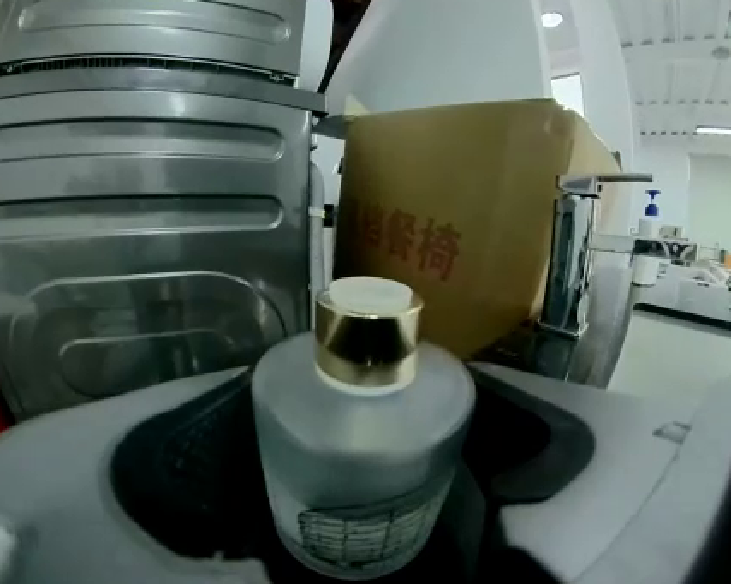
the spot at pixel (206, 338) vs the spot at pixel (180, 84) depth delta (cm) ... 12.6
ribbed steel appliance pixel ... (144, 151)
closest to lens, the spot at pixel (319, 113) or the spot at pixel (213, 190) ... spot at pixel (213, 190)
